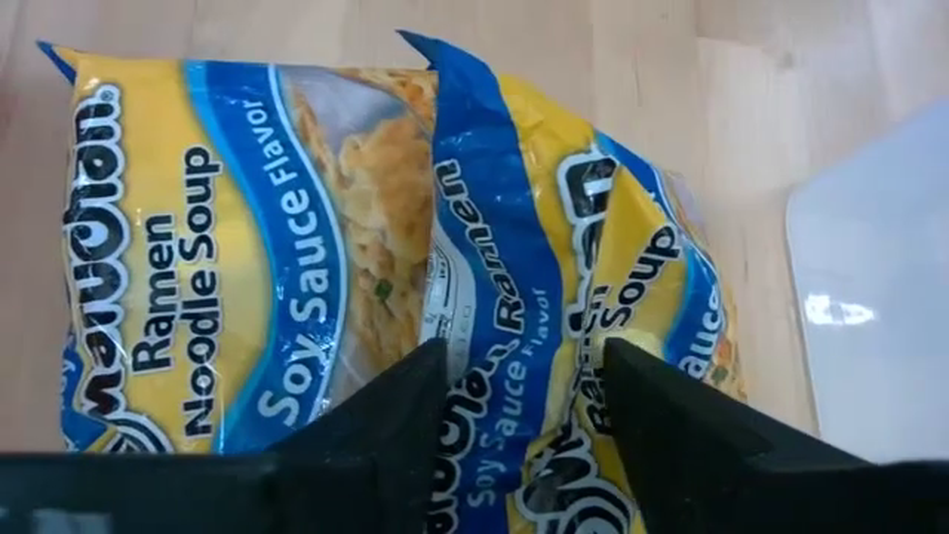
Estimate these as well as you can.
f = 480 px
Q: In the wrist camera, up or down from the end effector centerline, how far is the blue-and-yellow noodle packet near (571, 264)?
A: 23 mm up
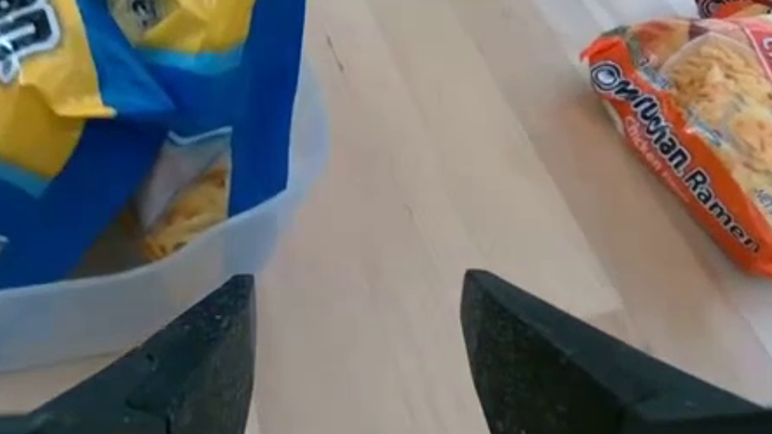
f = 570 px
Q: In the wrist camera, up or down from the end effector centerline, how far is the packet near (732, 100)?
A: 20 mm up
